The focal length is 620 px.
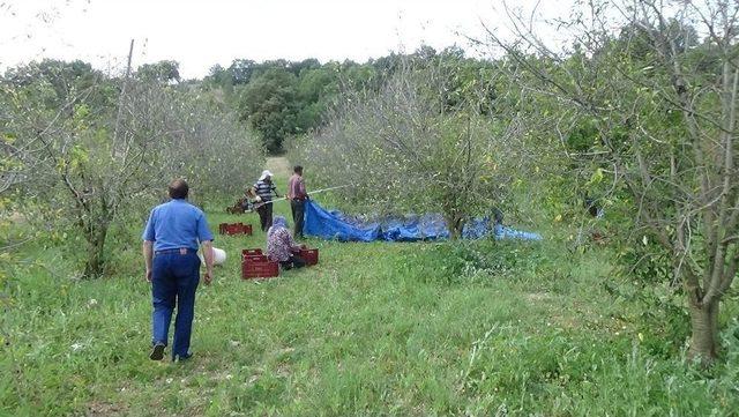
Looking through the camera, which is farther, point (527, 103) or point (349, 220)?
point (349, 220)

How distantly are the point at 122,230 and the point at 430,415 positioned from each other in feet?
20.4

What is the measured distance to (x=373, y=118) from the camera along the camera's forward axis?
558 inches

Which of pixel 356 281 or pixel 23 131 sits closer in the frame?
pixel 23 131

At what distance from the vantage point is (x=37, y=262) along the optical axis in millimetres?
3484

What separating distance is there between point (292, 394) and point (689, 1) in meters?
3.42

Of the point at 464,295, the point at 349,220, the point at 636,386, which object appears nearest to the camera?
the point at 636,386

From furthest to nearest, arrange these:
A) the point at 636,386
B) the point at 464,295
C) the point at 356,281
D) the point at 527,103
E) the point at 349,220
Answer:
the point at 349,220, the point at 356,281, the point at 464,295, the point at 527,103, the point at 636,386

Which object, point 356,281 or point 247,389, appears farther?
point 356,281

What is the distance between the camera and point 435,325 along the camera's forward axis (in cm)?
546

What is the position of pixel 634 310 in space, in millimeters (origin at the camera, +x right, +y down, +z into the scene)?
(2418, 927, 5699)

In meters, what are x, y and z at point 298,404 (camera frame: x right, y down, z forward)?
(-0.45, 1.25, 3.98)

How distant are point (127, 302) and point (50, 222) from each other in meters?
1.28

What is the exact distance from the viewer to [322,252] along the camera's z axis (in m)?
11.1

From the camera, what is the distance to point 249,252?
9.49 metres

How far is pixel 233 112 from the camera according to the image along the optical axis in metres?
24.1

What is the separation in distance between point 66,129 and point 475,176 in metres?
5.79

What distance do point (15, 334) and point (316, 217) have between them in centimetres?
839

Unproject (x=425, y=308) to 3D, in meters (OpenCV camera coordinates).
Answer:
(0.56, 1.01, 6.28)

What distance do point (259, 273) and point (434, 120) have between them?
3957 mm

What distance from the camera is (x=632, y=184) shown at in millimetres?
3936

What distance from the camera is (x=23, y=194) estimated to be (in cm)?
515

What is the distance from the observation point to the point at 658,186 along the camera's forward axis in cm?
408
